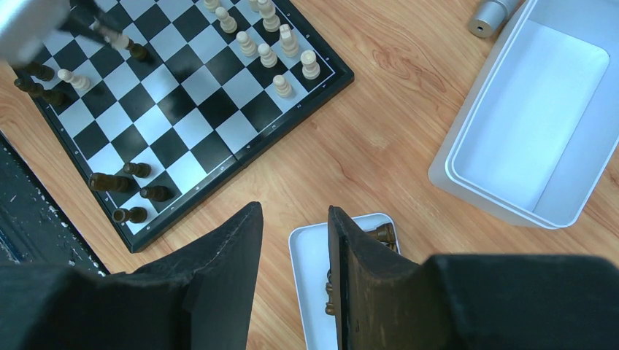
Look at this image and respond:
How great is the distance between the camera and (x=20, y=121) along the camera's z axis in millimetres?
360

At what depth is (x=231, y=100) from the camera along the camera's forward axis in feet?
1.034

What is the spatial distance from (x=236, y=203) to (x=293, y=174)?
6.6cm

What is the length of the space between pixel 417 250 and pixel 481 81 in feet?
0.532

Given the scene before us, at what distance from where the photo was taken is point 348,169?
1.019 ft

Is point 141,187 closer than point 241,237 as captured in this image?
No

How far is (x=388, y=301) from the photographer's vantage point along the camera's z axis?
49 mm

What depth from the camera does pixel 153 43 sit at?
1.092 ft

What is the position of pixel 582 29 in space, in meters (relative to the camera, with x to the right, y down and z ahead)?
(0.256, -0.133, 0.287)

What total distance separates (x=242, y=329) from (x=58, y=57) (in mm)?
393

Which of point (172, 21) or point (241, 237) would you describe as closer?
point (241, 237)

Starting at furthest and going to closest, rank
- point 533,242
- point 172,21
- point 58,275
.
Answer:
point 172,21 > point 533,242 > point 58,275

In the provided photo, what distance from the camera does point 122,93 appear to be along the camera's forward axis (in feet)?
1.083

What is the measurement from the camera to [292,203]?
0.313m

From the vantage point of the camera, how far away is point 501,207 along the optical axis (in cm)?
24.6

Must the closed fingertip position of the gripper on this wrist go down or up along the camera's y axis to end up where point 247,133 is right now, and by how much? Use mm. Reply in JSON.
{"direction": "up", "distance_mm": 58}

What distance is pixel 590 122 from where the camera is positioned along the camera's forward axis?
272mm

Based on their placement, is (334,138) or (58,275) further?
(334,138)

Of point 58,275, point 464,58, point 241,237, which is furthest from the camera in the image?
point 464,58

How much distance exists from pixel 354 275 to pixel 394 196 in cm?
24.3

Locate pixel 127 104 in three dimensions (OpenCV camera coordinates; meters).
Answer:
(-0.189, -0.072, 0.328)

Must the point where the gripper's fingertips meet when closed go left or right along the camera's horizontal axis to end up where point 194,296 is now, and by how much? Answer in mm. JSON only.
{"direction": "left", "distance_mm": 17}

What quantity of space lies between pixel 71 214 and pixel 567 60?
0.531 m

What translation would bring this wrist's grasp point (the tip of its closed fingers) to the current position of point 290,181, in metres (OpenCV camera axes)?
(-0.010, -0.010, 0.166)

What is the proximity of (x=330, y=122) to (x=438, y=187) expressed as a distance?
0.401ft

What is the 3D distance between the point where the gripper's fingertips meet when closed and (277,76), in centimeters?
17.3

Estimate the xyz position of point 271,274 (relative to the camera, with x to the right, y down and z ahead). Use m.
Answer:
(-0.034, 0.099, 0.307)
